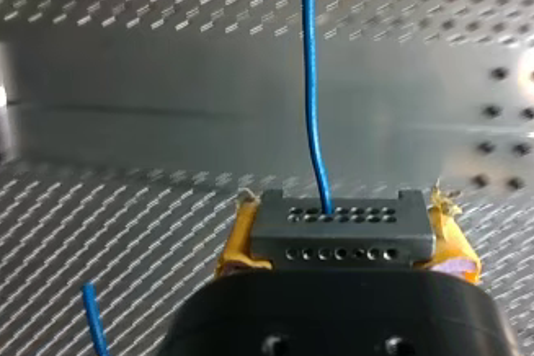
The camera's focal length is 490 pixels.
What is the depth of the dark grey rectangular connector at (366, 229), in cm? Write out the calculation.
Physical span: about 4.3 cm
Edges: (253, 229), (430, 229)
Span in the image = 430 - 253 = 177 px
Distance = focal length * physical span / span in the image = 490 * 4.3 / 177 = 11.9 cm
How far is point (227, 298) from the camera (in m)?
0.08
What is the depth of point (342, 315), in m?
0.08
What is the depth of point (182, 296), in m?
0.47
